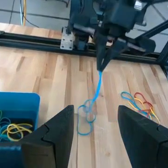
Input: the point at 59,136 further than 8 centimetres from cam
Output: No.
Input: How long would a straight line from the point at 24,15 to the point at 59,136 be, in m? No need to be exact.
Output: Roughly 1.32 metres.
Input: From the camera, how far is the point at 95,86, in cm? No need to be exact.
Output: Roughly 52 centimetres.
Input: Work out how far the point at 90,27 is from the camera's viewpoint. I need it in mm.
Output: Roughly 325 millimetres.
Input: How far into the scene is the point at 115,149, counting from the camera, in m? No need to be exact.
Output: Roughly 0.38 metres.
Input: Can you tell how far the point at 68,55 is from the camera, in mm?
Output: Roughly 617 millimetres.
